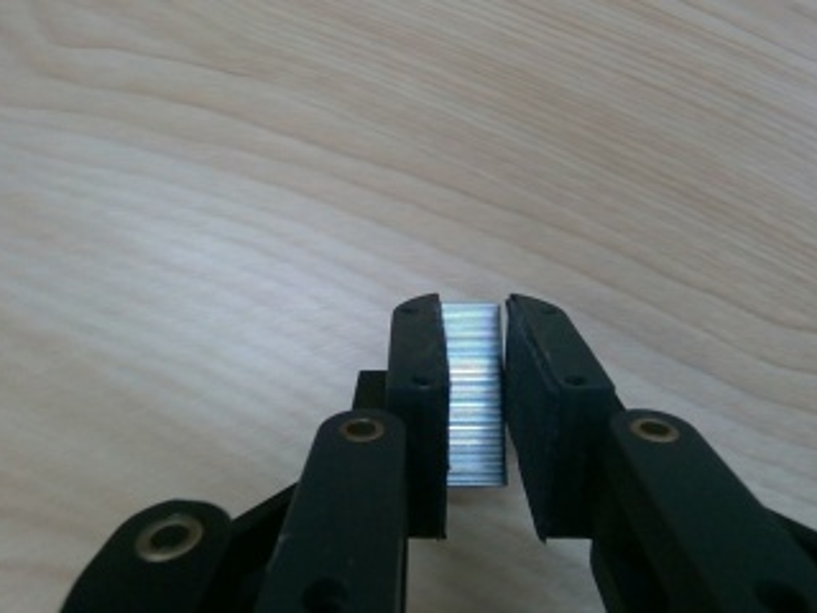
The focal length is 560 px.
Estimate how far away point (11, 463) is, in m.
0.121
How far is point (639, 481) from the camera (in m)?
0.061
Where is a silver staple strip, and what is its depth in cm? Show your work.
Location: (473, 394)
Opposite edges: (471, 304), (476, 485)
Span in the image = sqrt((476 - 471)**2 + (485 - 304)**2) = 181 px
Actual span ~ 3.4 cm
Depth = focal length * actual span / span in the image = 560 * 3.4 / 181 = 10.5 cm
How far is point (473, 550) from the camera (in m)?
0.113
